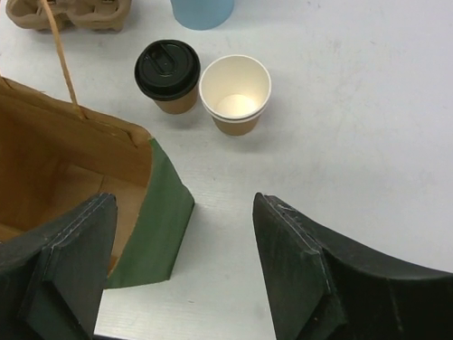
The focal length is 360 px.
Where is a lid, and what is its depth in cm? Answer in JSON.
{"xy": [167, 68], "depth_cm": 46.3}
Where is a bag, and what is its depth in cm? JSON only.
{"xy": [9, 155], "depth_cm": 41.4}
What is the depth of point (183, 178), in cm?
51.3
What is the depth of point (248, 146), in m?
0.515
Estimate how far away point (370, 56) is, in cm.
53.4
